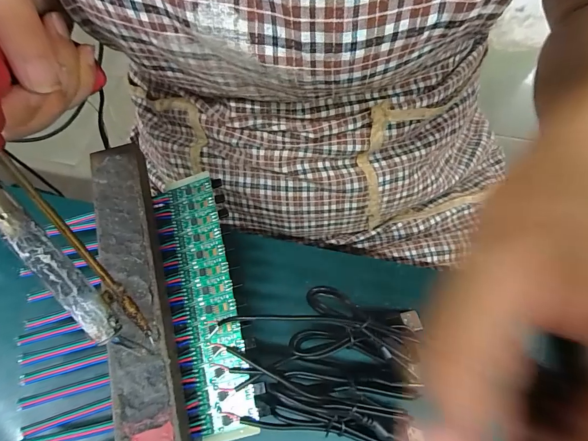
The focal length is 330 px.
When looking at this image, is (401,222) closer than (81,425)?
No

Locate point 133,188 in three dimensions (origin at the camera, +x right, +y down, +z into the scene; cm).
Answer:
(-10.4, -2.0, 20.9)

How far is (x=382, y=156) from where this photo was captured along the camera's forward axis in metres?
0.272

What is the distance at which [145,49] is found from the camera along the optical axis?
17.9cm

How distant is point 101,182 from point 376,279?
0.637ft

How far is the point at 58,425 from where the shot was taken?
0.181 m

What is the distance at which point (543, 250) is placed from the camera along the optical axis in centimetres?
8.4

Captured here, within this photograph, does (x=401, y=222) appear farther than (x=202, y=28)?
Yes

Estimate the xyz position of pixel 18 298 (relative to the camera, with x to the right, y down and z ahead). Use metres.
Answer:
(-0.185, 0.052, 0.212)

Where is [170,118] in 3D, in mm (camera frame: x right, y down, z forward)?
(-103, -84, 269)

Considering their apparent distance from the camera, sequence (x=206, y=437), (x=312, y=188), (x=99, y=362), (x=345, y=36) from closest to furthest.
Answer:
(x=345, y=36) < (x=206, y=437) < (x=99, y=362) < (x=312, y=188)

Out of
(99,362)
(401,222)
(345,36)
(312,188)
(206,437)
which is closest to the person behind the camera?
(345,36)

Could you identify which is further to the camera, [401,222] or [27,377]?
[401,222]

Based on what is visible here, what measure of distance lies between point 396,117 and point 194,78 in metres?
0.142

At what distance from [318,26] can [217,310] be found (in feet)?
0.519

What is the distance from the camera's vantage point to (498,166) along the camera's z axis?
36.9 cm

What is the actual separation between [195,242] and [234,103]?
10.1 cm

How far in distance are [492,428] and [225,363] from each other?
0.141 m

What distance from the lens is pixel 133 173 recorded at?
214mm

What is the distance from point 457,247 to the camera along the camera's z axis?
0.304 metres

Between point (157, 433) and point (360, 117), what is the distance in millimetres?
225

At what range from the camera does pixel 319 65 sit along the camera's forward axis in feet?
0.506

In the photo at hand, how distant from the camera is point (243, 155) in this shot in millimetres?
254
